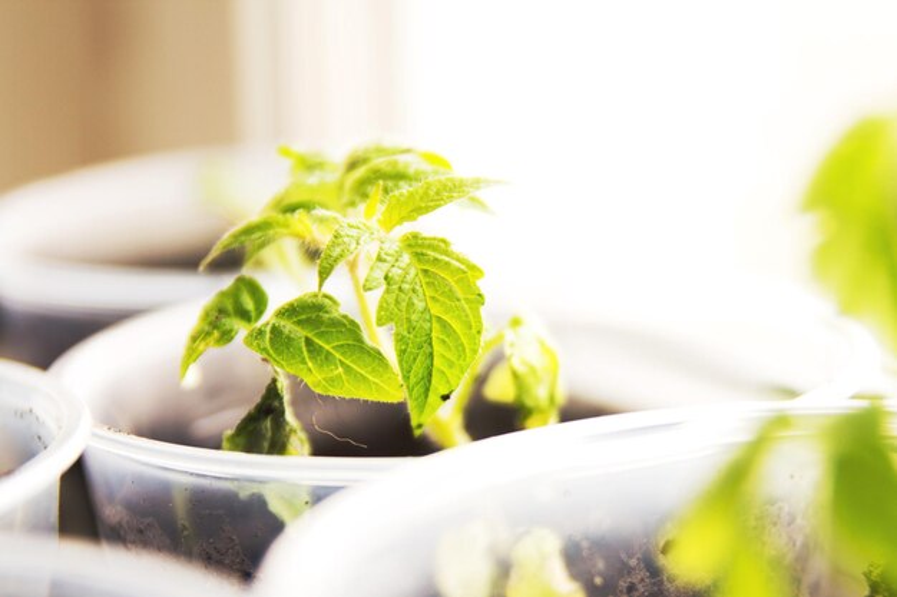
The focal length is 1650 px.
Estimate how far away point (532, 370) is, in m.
0.235
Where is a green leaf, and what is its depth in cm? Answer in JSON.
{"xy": [429, 317], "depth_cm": 21.2}
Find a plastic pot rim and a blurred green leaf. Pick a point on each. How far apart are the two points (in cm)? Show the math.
Plastic pot rim: at (353, 467), depth ≈ 20.3 cm
Blurred green leaf: at (731, 530), depth ≈ 19.1 cm
Gap in the image plane ≈ 4.5 cm
Depth gap = 20.3 - 19.1 = 1.2 cm
Total distance = √(gap in the image plane² + depth gap²) = √(4.5² + 1.2²) = 4.7 cm
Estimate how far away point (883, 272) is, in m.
0.184
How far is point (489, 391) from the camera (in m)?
0.248
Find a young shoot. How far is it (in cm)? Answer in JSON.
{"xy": [387, 302], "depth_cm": 21.1}
